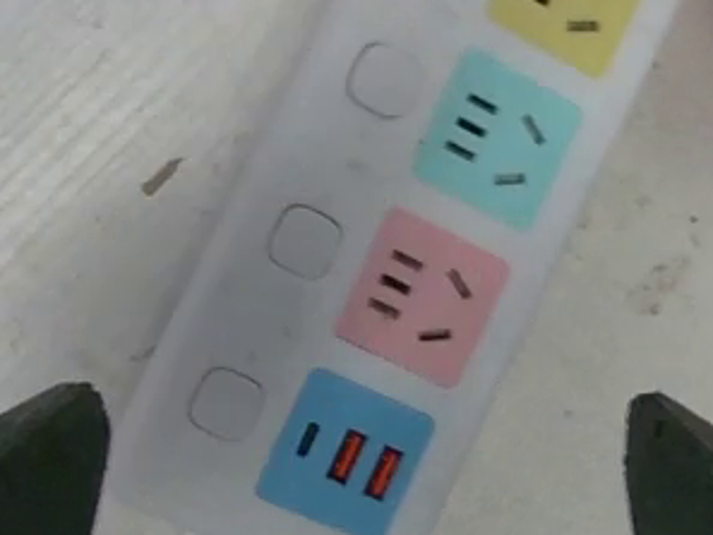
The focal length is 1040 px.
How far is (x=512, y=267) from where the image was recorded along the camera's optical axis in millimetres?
252

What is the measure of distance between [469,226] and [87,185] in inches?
3.75

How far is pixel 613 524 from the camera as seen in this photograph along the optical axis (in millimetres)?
294

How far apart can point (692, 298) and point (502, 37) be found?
0.10 meters

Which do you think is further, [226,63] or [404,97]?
[226,63]

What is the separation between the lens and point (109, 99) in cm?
26.1

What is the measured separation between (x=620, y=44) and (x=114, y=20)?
0.12 metres

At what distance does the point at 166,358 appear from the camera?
24.0 cm

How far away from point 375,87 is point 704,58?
4.21 inches

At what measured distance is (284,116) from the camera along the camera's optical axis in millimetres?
241

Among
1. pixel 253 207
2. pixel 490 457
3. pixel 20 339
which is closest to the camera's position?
pixel 253 207

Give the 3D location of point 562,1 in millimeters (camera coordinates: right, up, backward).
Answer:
(50, 64, -251)

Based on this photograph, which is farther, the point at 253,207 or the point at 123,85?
the point at 123,85

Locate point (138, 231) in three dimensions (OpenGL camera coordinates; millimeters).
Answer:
(-55, 9, -264)

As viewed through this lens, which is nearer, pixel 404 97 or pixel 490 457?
pixel 404 97

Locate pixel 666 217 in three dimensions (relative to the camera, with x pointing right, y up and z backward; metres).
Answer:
(0.088, 0.014, -0.291)

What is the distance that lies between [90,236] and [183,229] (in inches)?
0.91

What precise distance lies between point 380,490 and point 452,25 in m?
0.11

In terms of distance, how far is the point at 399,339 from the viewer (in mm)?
248

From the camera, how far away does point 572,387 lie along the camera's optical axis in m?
0.29

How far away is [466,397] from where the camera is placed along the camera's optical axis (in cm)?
25.2

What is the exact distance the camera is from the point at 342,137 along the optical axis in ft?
0.80

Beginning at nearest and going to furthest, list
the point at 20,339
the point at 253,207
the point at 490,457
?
the point at 253,207 → the point at 20,339 → the point at 490,457
